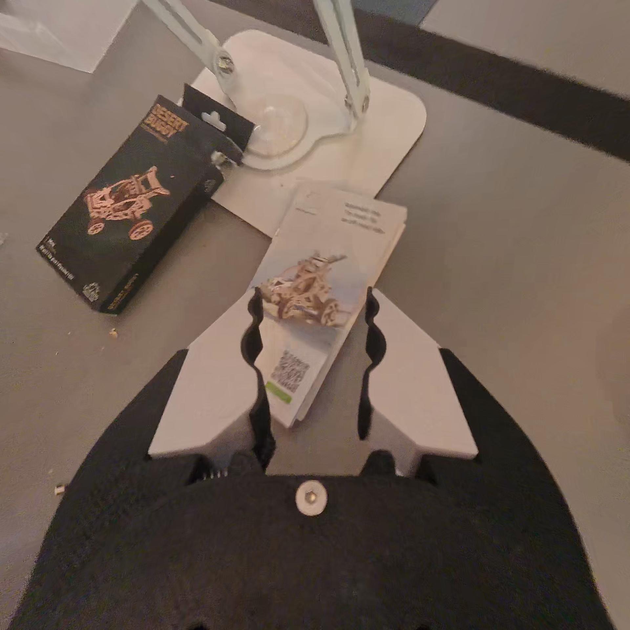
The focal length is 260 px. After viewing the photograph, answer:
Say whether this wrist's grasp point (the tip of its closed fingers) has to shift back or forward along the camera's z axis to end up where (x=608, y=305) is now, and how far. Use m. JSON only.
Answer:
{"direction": "forward", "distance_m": 0.022}

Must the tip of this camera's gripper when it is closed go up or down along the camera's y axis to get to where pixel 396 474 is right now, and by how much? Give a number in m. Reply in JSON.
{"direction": "down", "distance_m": 0.051}

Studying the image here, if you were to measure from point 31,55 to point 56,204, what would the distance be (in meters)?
0.219

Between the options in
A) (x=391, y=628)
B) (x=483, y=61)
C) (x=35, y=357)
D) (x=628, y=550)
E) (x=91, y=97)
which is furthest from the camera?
(x=91, y=97)

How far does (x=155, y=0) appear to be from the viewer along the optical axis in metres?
0.181

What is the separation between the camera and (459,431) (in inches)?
2.57

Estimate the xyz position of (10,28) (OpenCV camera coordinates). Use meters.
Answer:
(-0.305, -0.287, 0.264)

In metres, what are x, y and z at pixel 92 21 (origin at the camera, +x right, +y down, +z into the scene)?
(-0.239, -0.315, 0.283)

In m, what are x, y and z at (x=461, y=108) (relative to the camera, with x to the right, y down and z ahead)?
(0.120, -0.170, 0.217)

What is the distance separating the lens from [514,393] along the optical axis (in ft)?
0.574

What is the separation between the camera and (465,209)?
0.202 meters

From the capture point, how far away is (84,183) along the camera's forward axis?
0.902 feet

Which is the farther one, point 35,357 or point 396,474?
point 35,357

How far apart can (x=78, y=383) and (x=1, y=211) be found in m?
0.225

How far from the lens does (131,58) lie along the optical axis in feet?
0.972

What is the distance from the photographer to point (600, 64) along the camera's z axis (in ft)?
0.667

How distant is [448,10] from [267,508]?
38.2 centimetres

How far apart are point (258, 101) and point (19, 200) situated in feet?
0.920

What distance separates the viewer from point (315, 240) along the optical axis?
201 millimetres

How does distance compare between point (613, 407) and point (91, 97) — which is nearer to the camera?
point (613, 407)

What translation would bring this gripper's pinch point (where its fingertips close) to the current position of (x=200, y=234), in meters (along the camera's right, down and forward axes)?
(-0.104, -0.058, 0.087)

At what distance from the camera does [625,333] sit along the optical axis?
0.170 metres

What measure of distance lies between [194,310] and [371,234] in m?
0.159

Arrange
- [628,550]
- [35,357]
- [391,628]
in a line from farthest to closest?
[35,357], [628,550], [391,628]

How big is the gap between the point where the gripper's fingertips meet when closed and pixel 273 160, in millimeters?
148

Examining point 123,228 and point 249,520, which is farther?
point 123,228
